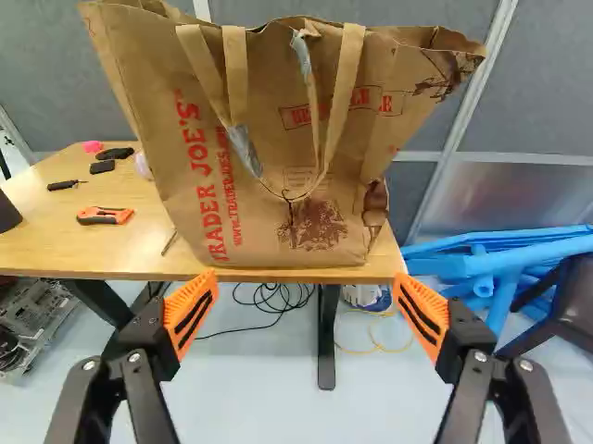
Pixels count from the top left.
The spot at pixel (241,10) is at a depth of 598 millimetres.
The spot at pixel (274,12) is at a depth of 601 millimetres.
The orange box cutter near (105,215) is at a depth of 459 millimetres.
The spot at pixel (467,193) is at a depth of 1051 millimetres.
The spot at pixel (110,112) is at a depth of 787 millimetres.
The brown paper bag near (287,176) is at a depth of 319 millimetres.
